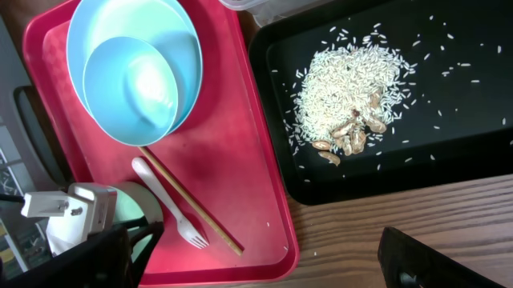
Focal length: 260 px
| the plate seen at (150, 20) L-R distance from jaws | Left by 12 cm |
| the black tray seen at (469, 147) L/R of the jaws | Right |
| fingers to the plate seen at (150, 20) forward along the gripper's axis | 26 cm |
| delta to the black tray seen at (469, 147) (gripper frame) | Right by 22 cm, down by 4 cm, forward by 16 cm |
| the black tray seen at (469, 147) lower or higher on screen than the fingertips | Higher |
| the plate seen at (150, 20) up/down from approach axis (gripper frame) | Up by 8 cm |
